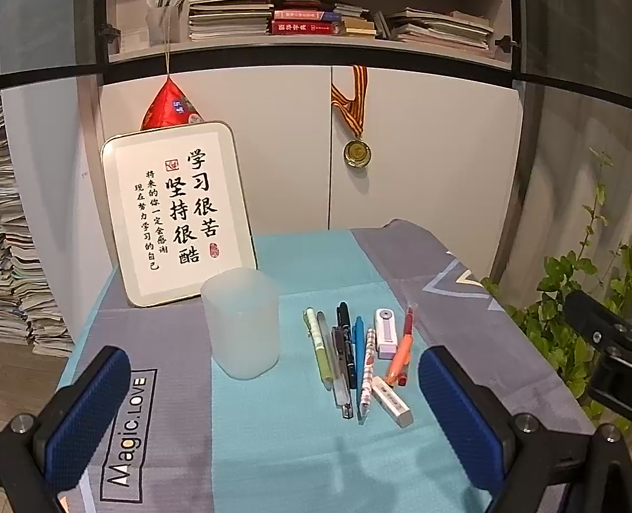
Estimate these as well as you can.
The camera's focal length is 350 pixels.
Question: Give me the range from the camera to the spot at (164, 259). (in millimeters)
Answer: 440 millimeters.

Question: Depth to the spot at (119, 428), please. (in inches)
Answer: 10.5 inches.

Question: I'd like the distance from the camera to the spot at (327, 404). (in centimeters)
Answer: 32.4 centimeters.

